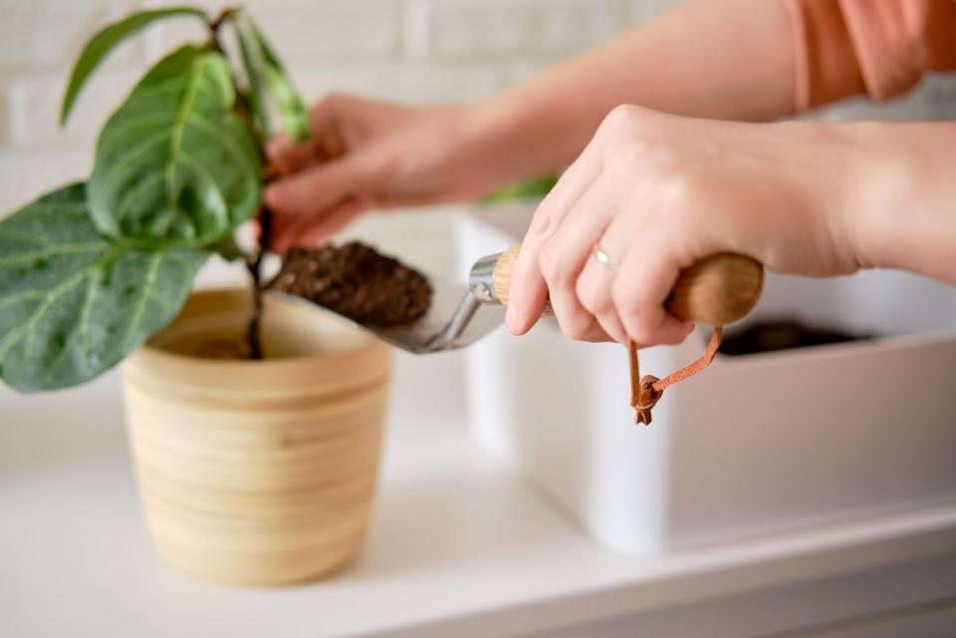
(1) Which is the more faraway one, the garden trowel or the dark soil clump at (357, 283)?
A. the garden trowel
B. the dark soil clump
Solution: B. the dark soil clump
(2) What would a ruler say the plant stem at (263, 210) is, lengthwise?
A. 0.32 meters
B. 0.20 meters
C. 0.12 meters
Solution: B. 0.20 meters
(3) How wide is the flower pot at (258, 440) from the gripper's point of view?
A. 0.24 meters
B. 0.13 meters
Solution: B. 0.13 meters
